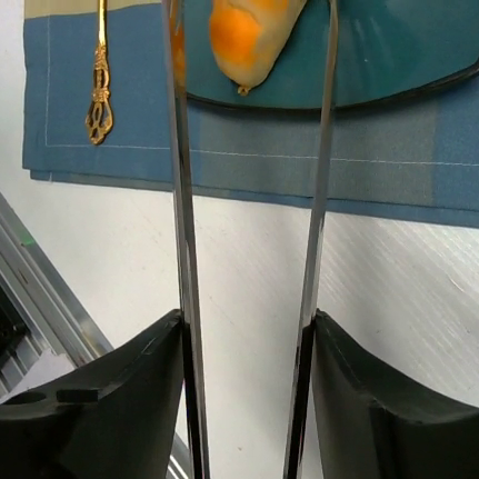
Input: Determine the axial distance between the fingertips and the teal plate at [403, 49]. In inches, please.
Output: 4.9in
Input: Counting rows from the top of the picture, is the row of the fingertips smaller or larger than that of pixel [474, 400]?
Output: Smaller
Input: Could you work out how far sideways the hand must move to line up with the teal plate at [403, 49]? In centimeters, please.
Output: Right by 6.9cm
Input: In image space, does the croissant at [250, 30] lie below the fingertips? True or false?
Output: False
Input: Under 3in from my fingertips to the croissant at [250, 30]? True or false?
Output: False
